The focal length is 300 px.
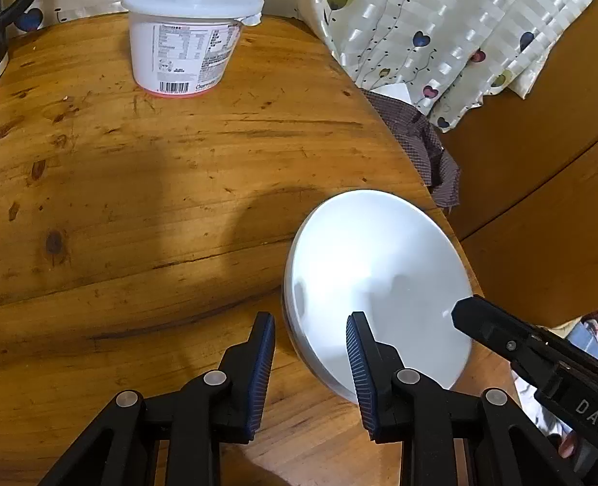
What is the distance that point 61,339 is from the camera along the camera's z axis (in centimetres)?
11.7

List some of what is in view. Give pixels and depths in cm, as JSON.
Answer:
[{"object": "white lidded tub", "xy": [186, 33], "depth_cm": 16.1}, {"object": "round wooden table", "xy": [141, 191], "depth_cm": 17.2}]

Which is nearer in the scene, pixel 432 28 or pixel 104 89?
pixel 104 89

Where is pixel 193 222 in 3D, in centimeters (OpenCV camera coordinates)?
(-6.6, -1.3, 17.8)

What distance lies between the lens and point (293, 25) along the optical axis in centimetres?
37.6

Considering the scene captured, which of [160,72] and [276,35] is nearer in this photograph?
[160,72]

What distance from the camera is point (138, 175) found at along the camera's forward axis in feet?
0.579

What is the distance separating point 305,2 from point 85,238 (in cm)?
40.4

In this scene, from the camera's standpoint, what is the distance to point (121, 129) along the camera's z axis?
186mm

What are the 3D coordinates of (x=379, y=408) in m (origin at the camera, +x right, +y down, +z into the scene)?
(0.021, 0.044, 0.067)

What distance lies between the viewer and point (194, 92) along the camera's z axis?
223 mm

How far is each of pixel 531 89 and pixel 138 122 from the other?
0.897 m

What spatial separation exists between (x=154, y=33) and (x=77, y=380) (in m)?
0.227

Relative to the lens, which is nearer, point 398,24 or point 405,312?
point 405,312

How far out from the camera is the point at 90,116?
18.0cm

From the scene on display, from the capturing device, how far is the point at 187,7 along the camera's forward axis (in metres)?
0.144

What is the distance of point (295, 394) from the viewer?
6.04 inches

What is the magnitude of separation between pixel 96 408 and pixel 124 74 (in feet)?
0.895
